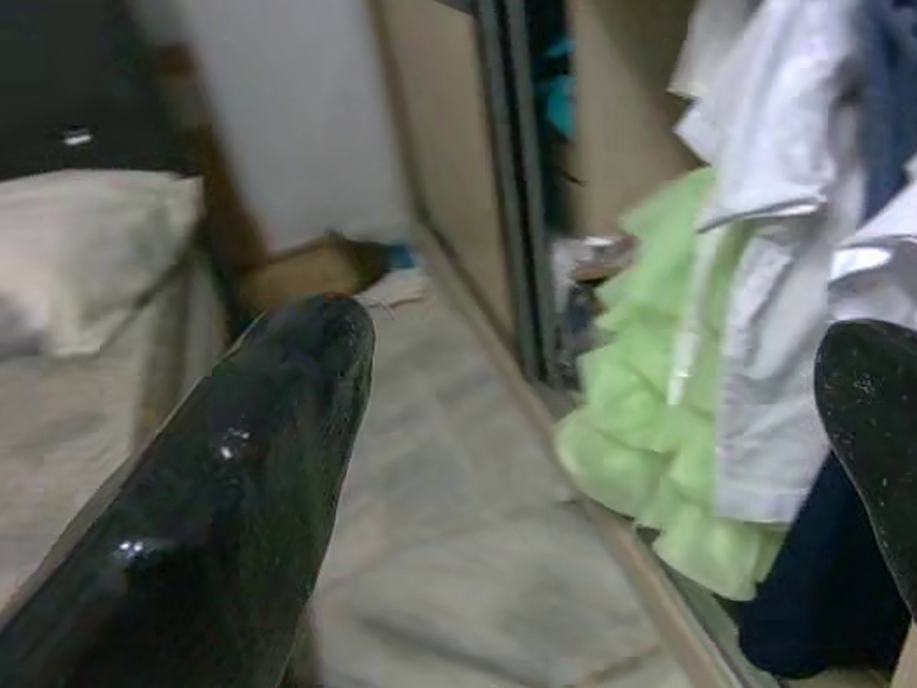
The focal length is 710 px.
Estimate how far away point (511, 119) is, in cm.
103.6
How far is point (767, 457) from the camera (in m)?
0.571
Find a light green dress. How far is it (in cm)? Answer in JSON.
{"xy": [639, 454], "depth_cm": 76.3}
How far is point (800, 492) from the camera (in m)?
0.567
